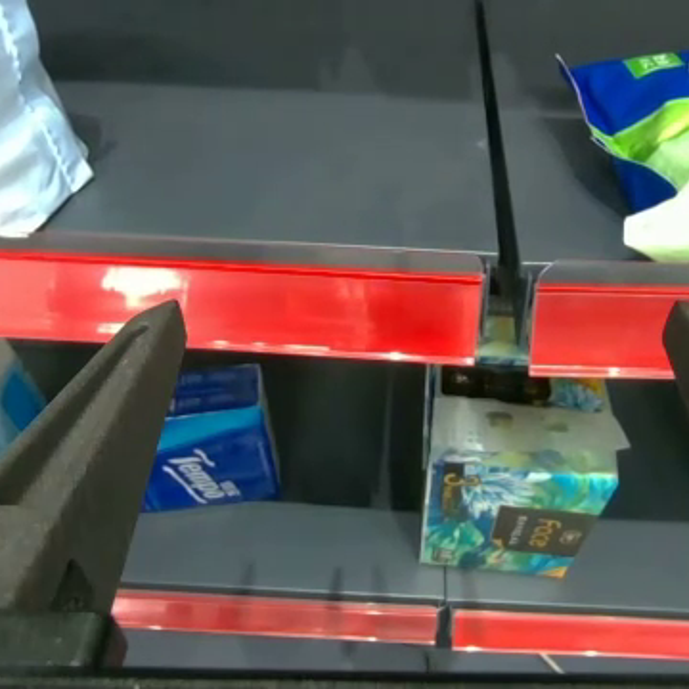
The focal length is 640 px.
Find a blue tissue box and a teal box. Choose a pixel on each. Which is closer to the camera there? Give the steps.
Blue tissue box: at (215, 460), depth: about 56.4 cm
Teal box: at (521, 460), depth: about 44.8 cm
Compare the depths: 44.8 < 56.4
Answer: teal box
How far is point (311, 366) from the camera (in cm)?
72.7
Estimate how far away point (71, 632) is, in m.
0.064
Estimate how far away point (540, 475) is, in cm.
44.8
